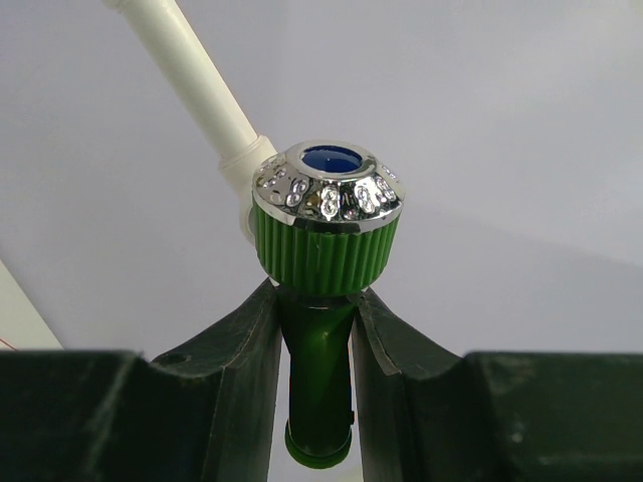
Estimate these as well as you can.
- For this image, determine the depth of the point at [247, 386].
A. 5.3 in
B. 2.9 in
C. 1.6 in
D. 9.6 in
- B
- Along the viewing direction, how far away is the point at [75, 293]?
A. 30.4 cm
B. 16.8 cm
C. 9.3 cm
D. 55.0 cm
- D
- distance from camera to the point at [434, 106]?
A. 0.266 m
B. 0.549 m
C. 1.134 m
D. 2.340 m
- B
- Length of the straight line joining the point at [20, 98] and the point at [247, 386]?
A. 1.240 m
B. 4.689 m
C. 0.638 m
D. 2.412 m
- C
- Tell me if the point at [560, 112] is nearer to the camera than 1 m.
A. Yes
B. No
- A
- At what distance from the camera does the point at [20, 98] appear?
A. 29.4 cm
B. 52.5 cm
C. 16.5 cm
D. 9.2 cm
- B
